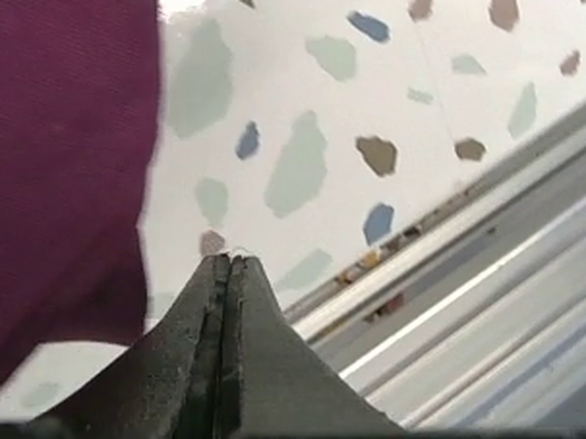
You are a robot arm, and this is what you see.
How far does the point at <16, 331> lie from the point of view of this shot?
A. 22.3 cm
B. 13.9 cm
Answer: A.
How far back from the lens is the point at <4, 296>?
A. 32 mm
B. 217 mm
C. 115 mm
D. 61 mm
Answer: B.
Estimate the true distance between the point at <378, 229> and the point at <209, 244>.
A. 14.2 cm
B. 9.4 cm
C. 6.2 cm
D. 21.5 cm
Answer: C.
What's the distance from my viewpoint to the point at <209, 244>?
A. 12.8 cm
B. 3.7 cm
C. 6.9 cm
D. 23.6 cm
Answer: D.
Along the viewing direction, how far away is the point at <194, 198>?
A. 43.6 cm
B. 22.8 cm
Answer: B.
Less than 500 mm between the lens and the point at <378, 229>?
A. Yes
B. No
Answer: A.
